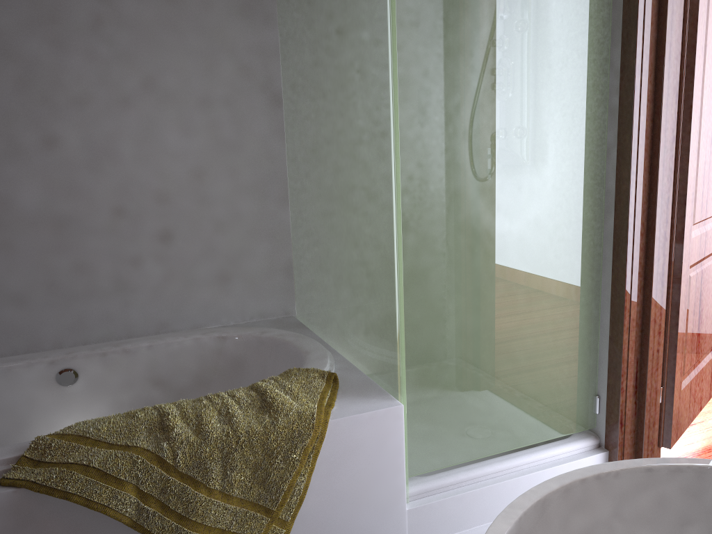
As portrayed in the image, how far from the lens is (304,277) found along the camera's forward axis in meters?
2.49

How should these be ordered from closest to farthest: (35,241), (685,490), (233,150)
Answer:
(685,490), (35,241), (233,150)

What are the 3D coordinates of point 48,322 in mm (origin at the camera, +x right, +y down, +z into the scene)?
(-1145, 208, 2294)

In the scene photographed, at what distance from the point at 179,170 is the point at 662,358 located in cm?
184

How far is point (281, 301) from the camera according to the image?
2633mm

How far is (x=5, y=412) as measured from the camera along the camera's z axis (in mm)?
2101

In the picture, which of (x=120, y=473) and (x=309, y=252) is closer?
(x=120, y=473)

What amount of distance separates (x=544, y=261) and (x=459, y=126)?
51 centimetres

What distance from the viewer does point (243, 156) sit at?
2.47m

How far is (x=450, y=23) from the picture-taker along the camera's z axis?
1.64 m

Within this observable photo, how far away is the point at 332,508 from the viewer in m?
1.68

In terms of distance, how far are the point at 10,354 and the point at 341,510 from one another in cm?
140

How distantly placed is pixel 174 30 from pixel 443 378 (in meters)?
1.60

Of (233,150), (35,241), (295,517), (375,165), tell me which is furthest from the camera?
(233,150)

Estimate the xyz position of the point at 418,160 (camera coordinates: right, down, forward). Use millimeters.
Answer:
(171, -288, 1673)

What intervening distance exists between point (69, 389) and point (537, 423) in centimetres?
161

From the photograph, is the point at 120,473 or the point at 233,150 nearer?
the point at 120,473

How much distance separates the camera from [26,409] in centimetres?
212

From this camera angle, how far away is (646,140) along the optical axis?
1.84m

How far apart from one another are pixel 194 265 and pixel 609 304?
1544 millimetres

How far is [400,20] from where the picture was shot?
1.59 m

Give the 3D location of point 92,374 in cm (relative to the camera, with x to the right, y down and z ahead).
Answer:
(-94, 38, 219)

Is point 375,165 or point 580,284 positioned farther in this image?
point 580,284
